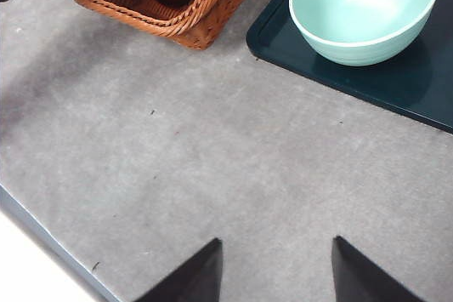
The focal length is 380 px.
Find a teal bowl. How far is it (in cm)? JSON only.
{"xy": [359, 8], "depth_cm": 37.2}
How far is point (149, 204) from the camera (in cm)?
35.3
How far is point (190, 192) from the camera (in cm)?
34.6
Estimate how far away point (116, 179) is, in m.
0.377
